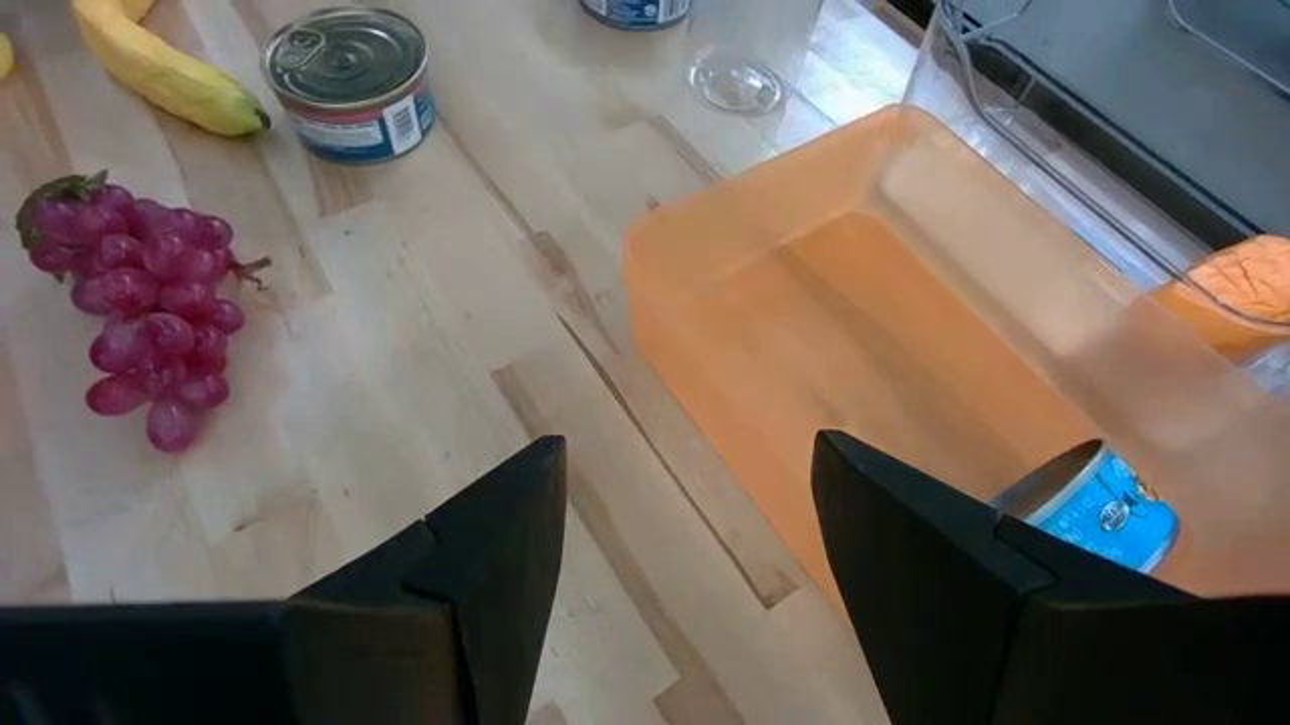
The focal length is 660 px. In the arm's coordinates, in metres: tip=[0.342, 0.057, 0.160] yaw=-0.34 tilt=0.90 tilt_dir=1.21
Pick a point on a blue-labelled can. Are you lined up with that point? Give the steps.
Blue-labelled can: at (1081, 500)
Where the gripper would land if lowered vertically: (657, 631)
Offset right in the image ≈ 0.134 m
Offset up in the image ≈ 0.028 m
Image right, in the arm's axes = (cos(yaw), sin(yaw)) = (cos(-0.34), sin(-0.34)) = (0.943, -0.333)
Image up, in the arm's axes = (-sin(yaw), cos(yaw)) = (0.333, 0.943)
Move = offset right · image right + offset up · image up = 0.134 · (0.943, -0.333) + 0.028 · (0.333, 0.943) = (0.136, -0.018) m
Target = tip + move = (0.342, 0.057) + (0.136, -0.018) = (0.478, 0.039) m
Distance to move = √(0.136² + (-0.018)²) = 0.137 m
Lined up (within 0.02 m)? 0.137 ≥ 0.02, so no
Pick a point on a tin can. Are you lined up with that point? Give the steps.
Tin can: at (347, 53)
Where the gripper would land if lowered vertically: (657, 631)
Offset right in the image ≈ -0.167 m
Offset up in the image ≈ 0.281 m
Image right, in the arm's axes = (cos(yaw), sin(yaw)) = (cos(-0.34), sin(-0.34)) = (0.943, -0.333)
Image up, in the arm's axes = (-sin(yaw), cos(yaw)) = (0.333, 0.943)
Move = offset right · image right + offset up · image up = -0.167 · (0.943, -0.333) + 0.281 · (0.333, 0.943) = (-0.064, 0.321) m
Target = tip + move = (0.342, 0.057) + (-0.064, 0.321) = (0.278, 0.378) m
Distance to move = √((-0.064)² + 0.321²) = 0.327 m
Lined up (within 0.02 m)? 0.327 ≥ 0.02, so no
